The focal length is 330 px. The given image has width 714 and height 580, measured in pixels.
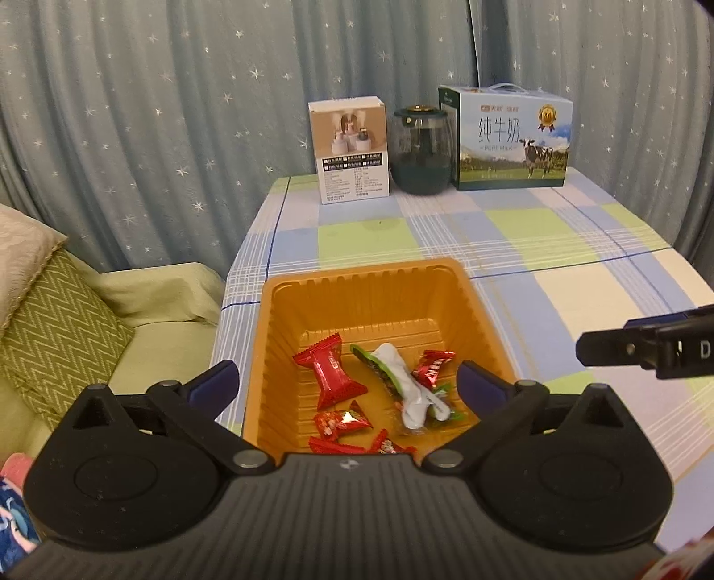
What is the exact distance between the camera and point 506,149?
576 mm

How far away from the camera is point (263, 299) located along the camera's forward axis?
33.3 centimetres

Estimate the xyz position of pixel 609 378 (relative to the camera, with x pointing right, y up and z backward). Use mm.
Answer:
(288, -106, -275)

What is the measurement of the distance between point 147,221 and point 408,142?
805 millimetres

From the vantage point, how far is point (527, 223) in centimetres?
51.7

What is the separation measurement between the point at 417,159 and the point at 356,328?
0.366 meters

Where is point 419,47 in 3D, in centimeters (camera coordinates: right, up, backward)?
(16.0, 53.7, -61.5)

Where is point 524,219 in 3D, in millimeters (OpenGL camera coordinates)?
(310, 111, -528)

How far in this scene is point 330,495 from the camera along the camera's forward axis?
51mm

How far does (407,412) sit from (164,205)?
0.918 m

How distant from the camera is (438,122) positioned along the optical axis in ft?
1.786

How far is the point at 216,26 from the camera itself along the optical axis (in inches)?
21.92

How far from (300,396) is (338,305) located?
0.353 feet

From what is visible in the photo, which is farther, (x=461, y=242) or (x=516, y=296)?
(x=461, y=242)

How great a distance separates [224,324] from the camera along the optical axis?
0.402 meters

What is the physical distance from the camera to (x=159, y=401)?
78 millimetres

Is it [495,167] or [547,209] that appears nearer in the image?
[547,209]

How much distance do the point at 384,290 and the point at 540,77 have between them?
0.770 metres

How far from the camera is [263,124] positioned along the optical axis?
73.1 centimetres

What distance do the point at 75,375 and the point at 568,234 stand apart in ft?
3.745

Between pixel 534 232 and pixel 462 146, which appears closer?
pixel 534 232

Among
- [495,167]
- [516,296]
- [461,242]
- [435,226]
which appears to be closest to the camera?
[516,296]

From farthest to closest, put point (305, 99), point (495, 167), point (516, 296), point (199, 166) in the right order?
point (199, 166) → point (305, 99) → point (495, 167) → point (516, 296)
